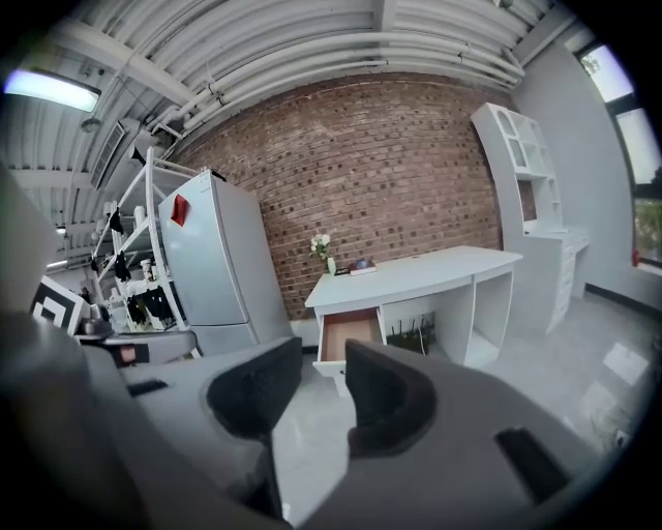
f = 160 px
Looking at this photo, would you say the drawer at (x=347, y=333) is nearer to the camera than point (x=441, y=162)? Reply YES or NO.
YES
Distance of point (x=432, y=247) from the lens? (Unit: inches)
Point (x=432, y=247) is at a depth of 45.7 inches.
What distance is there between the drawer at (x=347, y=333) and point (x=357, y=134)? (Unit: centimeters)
The distance of the drawer at (x=347, y=333) from point (x=357, y=134) is about 147.7 centimeters.
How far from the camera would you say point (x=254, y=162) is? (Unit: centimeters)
Point (x=254, y=162) has a depth from the camera of 115.8 centimeters.
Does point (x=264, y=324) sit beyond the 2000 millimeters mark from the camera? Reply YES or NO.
NO
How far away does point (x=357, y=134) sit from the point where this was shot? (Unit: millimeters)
Along the camera's viewing axis, point (x=357, y=134) is 1059 millimeters out.
